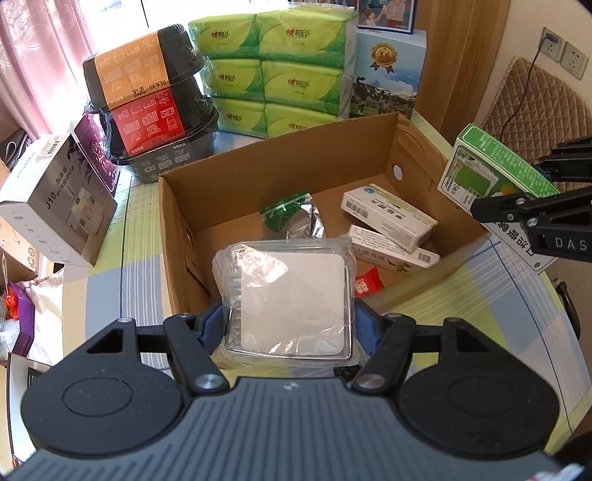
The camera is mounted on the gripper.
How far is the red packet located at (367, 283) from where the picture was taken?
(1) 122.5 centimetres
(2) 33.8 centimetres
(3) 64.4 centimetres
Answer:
2
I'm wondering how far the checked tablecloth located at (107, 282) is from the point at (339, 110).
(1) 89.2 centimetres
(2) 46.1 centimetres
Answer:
2
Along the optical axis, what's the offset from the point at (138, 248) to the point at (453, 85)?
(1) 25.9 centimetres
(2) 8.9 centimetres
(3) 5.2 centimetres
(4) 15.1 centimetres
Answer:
1
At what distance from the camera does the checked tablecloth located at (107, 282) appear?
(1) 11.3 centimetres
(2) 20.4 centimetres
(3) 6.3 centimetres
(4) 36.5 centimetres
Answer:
4
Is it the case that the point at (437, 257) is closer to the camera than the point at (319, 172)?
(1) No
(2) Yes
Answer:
2
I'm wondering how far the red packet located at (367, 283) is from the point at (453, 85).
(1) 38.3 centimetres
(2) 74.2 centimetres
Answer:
2
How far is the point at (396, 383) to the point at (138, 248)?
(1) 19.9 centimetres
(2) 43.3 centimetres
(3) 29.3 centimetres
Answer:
2
